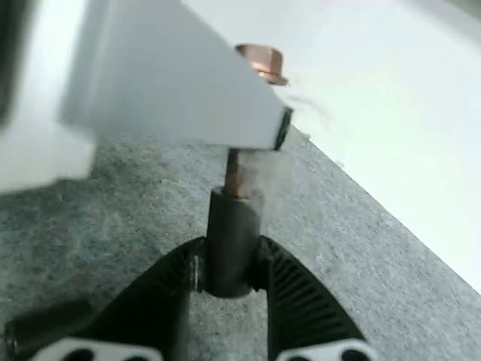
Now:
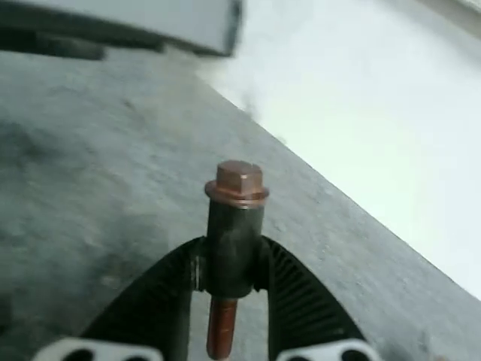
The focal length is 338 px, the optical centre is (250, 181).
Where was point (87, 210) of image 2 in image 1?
[163, 223]
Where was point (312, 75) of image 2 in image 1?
[379, 102]
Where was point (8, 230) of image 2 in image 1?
[96, 238]
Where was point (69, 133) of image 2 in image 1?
[149, 149]
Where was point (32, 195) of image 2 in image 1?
[117, 206]
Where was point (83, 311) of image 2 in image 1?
hidden
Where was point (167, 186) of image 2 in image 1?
hidden
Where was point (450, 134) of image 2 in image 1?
out of view
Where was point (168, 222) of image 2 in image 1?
hidden
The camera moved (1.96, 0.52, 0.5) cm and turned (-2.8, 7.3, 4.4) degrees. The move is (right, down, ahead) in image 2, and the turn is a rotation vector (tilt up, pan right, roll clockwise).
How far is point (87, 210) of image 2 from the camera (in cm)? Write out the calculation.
In image 1: (163, 223)
Lens distortion: small
Corrected for the turn = (163, 223) rotated by (2.8, -7.3, -4.4) degrees = (119, 216)
Disparity in x = 119 - 87 = 32 px
Pixels from centre = 119 - 250 = -131 px
Depth = (focal length * move right - pixels from centre * move ahead) / disparity = (338 * 1.96 - (-131) * 0.5) / 32 = (662.48 - (-65.5)) / 32 = 727.98 / 32 = 22.7 cm
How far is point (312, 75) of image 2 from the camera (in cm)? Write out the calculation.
In image 1: (379, 102)
Lens distortion: small
Corrected for the turn = (379, 102) rotated by (2.8, -7.3, -4.4) degrees = (326, 80)
Disparity in x = 326 - 312 = 14 px
Pixels from centre = 326 - 250 = 76 px
Depth = (focal length * move right - pixels from centre * move ahead) / disparity = (338 * 1.96 - 76 * 0.5) / 14 = (662.48 - 38) / 14 = 624.48 / 14 = 44.6 cm
